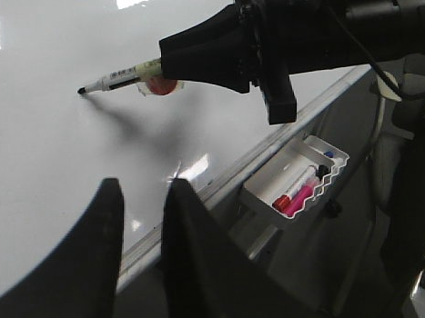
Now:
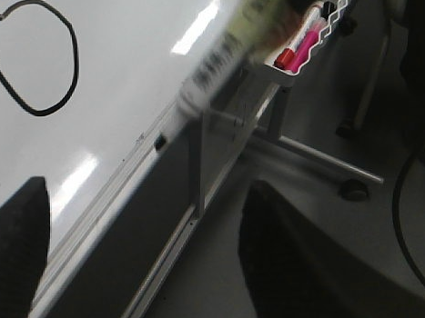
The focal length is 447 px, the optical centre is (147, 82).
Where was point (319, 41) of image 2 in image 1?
[313, 196]
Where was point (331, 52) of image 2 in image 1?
[316, 231]
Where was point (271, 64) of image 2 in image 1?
[270, 205]
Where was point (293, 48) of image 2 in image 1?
[290, 196]
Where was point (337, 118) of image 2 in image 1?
[316, 299]
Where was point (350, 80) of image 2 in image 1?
[332, 263]
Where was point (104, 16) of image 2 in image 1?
[158, 114]
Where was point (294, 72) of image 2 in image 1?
[289, 216]
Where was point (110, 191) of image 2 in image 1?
[141, 250]
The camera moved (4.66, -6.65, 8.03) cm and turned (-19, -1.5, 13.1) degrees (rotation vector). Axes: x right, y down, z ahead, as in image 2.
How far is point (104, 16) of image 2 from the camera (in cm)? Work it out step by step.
Same point in image 1: (158, 114)
Lens distortion: small
Without the rotation = (158, 114) rotated by (19, 1.5, -13.1) degrees = (160, -41)
Shift in y = -41 - 16 = -57 px
Pixels from centre = -41 - 82 = -123 px
Depth = (focal length * move down - pixels from centre * move ahead) / shift = (447 * (-6.65) - (-123) * 8.03) / (-57) = (-2972.55 - (-987.69)) / (-57) = -1984.86 / (-57) = 34.8 cm
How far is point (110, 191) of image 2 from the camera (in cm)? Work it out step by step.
Same point in image 1: (141, 250)
Lens distortion: small
Without the rotation = (141, 250) rotated by (19, 1.5, -13.1) degrees = (172, 92)
Shift in y = 92 - 191 = -99 px
Pixels from centre = 92 - 82 = 10 px
Depth = (focal length * move down - pixels from centre * move ahead) / shift = (447 * (-6.65) - 10 * 8.03) / (-99) = (-2972.55 - 80.3) / (-99) = -3052.85 / (-99) = 30.8 cm
